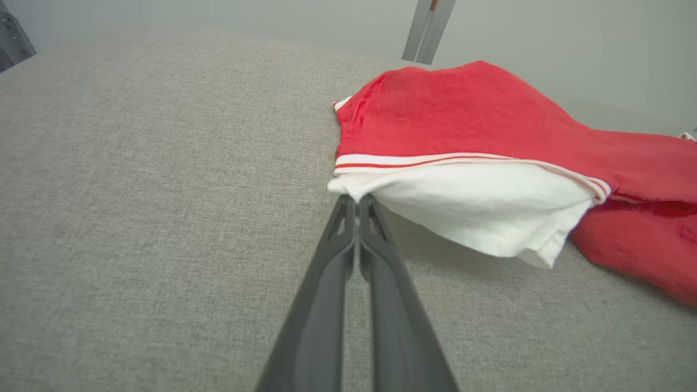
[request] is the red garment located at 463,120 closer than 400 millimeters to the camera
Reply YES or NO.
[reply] YES.
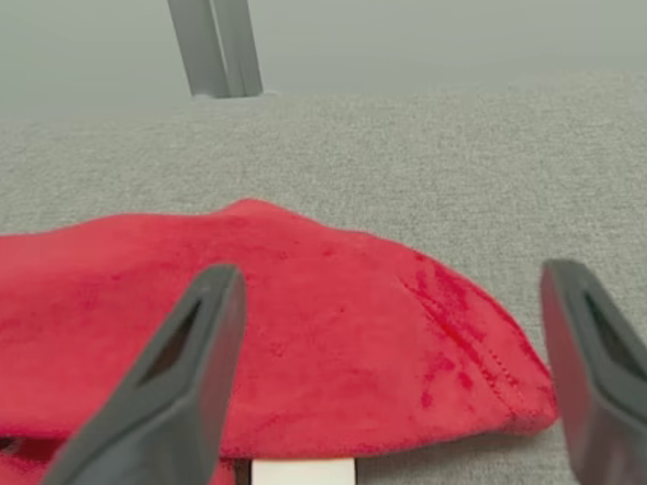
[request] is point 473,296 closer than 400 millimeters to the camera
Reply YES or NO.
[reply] YES.
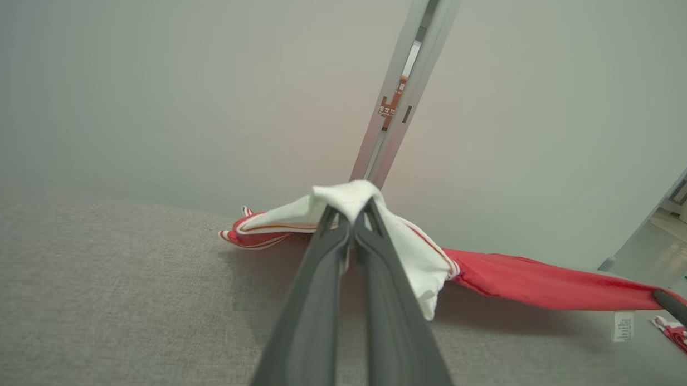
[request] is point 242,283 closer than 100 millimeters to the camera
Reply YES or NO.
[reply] NO.
